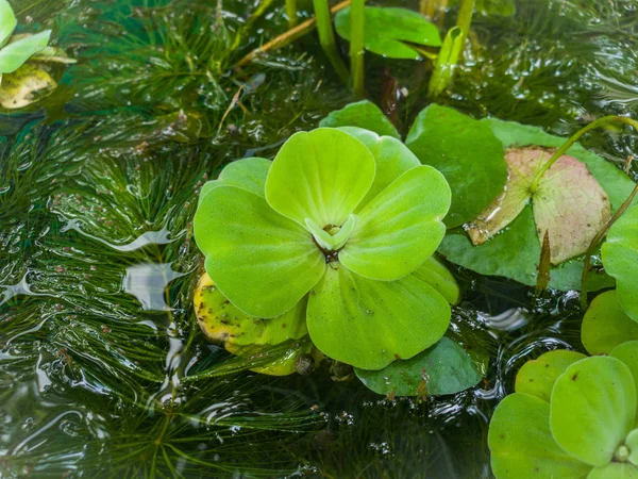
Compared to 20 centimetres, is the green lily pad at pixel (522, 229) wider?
No.
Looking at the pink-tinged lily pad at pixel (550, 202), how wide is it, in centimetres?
In reality, the pink-tinged lily pad at pixel (550, 202) is 5 centimetres wide.
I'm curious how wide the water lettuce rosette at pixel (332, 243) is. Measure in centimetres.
Width-wise, the water lettuce rosette at pixel (332, 243) comes in at 11 centimetres.
